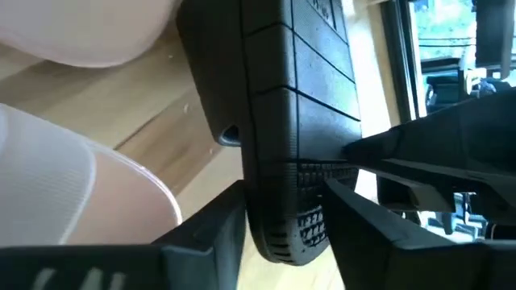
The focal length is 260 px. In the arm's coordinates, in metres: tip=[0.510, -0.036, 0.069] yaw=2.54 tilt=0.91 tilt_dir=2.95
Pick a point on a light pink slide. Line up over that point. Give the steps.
Light pink slide: pixel (90, 33)
Where the gripper would land: (288, 189)
Offset right in the picture ~ -0.050 m
Offset up in the picture ~ 0.069 m
Picture right, in the arm's axes = (cos(yaw), sin(yaw)) = (cos(2.54), sin(2.54)) = (-0.824, 0.566)
Picture up, in the arm's axes = (-sin(yaw), cos(yaw)) = (-0.566, -0.824)
Move = offset right * picture right + offset up * picture up = -0.050 * (-0.824, 0.566) + 0.069 * (-0.566, -0.824) = (0.002, -0.085) m
New position = tip + move = (0.510, -0.036) + (0.002, -0.085) = (0.512, -0.121) m
Distance to move = sqrt(0.002**2 + (-0.085)**2) = 0.085 m
Lined up before the move (within 0.02 m)? 0.085 >= 0.02, so no
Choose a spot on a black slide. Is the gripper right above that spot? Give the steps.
Black slide: pixel (268, 47)
Where the gripper would land: (288, 189)
Offset right in the picture ~ -0.017 m
Offset up in the picture ~ 0.054 m
Picture right, in the arm's axes = (cos(yaw), sin(yaw)) = (cos(2.54), sin(2.54)) = (-0.824, 0.566)
Picture up, in the arm's axes = (-sin(yaw), cos(yaw)) = (-0.566, -0.824)
Move = offset right * picture right + offset up * picture up = -0.017 * (-0.824, 0.566) + 0.054 * (-0.566, -0.824) = (-0.017, -0.054) m
New position = tip + move = (0.510, -0.036) + (-0.017, -0.054) = (0.493, -0.090) m
Distance to move = sqrt((-0.017)**2 + (-0.054)**2) = 0.057 m
Lined up (within 0.02 m)? 0.057 >= 0.02, so no
